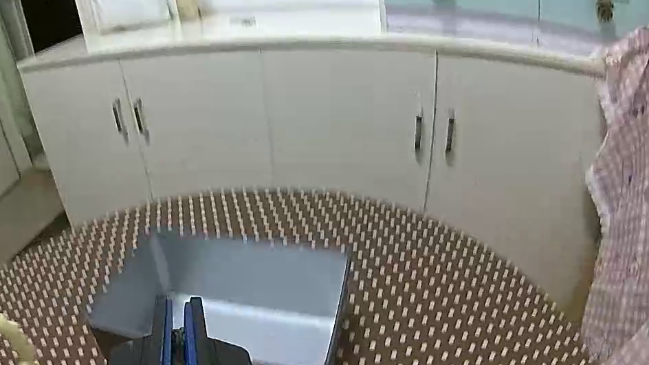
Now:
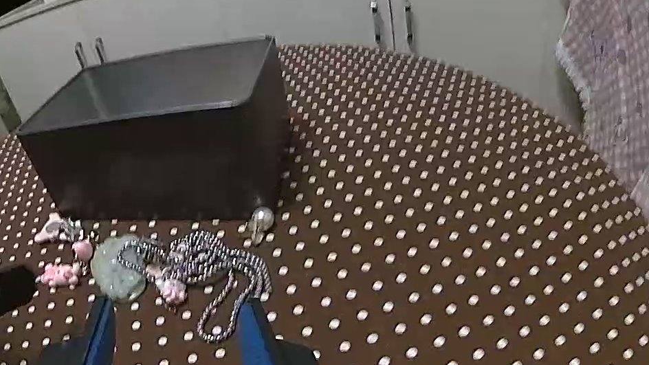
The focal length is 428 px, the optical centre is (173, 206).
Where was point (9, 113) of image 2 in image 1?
[32, 136]
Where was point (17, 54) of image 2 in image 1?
[52, 98]
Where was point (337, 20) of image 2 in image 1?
[380, 122]
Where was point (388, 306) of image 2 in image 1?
out of view
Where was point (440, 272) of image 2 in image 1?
out of view
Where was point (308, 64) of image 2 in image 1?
[362, 231]
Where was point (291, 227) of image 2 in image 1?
out of view
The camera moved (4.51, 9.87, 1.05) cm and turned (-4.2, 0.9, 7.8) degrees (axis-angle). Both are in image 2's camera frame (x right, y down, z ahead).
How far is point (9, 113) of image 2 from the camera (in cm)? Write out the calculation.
Same point in image 1: (32, 136)
Lens distortion: too large to triangulate
Depth by eye ≈ 237.9 cm
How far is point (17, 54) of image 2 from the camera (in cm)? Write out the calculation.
Same point in image 1: (52, 98)
Lens distortion: too large to triangulate
Depth by eye ≈ 117.4 cm
